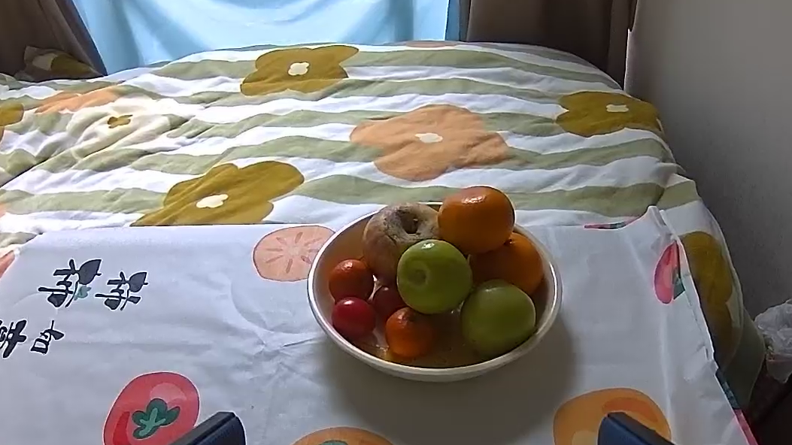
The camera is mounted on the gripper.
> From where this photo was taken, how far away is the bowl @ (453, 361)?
40.6 cm
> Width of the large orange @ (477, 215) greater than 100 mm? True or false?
false
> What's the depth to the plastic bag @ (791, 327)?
77.7 cm
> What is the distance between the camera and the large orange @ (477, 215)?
40.6 cm
